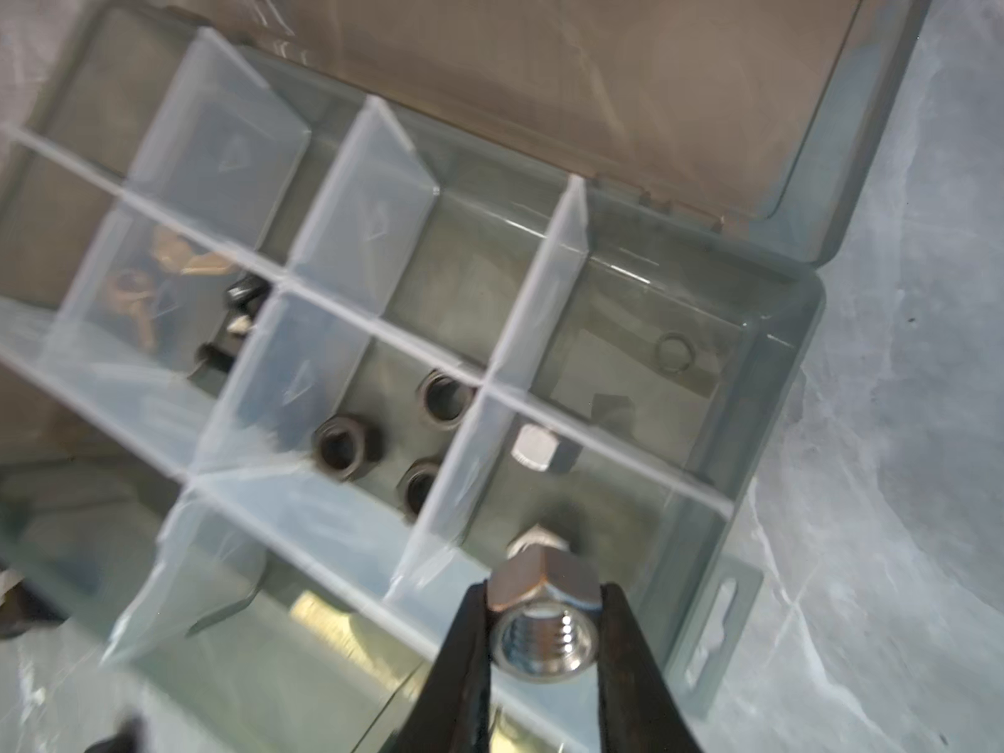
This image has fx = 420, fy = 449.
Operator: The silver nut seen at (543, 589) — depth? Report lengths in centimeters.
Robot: 8.1 cm.
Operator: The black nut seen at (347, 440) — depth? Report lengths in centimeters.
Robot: 17.7 cm.
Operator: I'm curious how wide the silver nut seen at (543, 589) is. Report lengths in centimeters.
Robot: 2.0 cm.
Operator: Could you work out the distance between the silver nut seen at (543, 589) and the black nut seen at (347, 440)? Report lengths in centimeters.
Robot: 12.7 cm.
